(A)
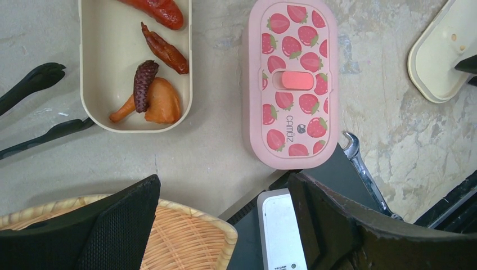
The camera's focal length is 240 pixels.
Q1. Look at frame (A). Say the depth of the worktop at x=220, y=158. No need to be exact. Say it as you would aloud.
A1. twenty-nine centimetres

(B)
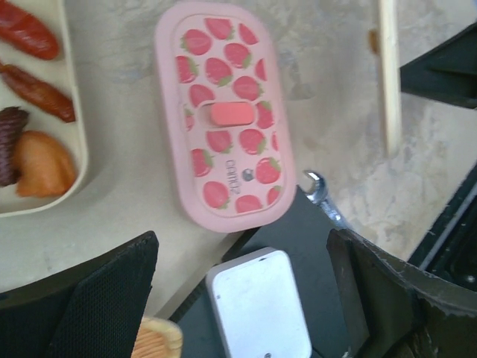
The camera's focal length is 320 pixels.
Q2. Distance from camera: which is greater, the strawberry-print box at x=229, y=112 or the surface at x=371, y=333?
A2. the strawberry-print box at x=229, y=112

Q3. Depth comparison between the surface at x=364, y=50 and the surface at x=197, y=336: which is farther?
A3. the surface at x=364, y=50

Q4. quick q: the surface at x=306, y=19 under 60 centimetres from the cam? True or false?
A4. true

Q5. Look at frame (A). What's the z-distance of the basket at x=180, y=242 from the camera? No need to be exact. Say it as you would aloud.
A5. twenty-six centimetres

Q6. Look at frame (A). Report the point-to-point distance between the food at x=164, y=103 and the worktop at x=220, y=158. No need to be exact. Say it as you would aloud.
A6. nine centimetres

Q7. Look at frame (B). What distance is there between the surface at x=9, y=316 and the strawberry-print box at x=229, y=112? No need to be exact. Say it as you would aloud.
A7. twenty-one centimetres

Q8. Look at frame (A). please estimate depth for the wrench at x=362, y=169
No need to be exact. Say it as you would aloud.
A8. thirty-three centimetres

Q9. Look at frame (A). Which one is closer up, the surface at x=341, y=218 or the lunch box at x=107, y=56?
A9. the surface at x=341, y=218

